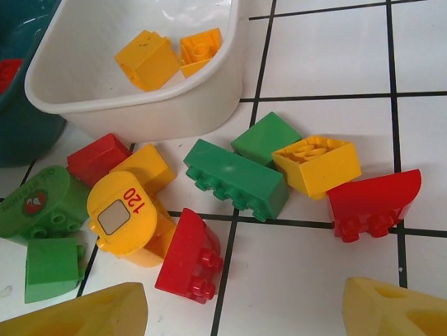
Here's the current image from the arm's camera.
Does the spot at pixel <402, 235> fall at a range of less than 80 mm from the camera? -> nope
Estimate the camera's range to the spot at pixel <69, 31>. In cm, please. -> 29
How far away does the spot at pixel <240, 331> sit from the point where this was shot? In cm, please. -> 18
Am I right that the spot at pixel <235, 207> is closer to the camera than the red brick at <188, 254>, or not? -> nope
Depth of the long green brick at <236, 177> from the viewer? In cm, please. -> 19
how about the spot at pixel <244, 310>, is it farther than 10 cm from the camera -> yep
